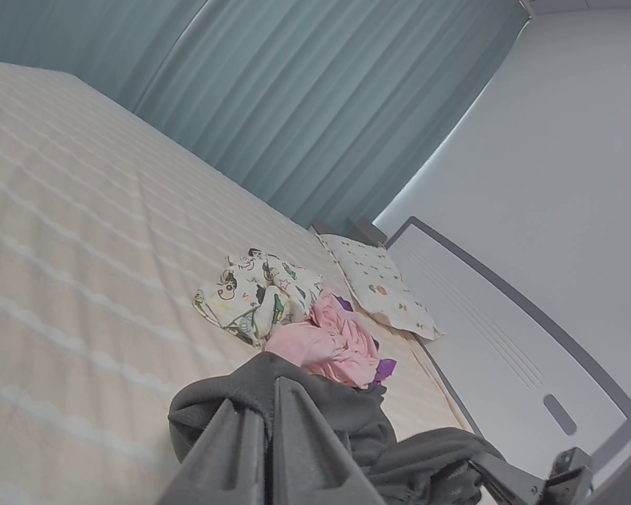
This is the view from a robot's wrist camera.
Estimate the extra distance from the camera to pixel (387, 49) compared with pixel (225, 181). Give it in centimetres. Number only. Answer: 26.5
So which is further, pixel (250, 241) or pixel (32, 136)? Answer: pixel (250, 241)
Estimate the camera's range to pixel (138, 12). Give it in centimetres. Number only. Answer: 96.5
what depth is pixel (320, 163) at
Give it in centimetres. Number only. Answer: 167.0
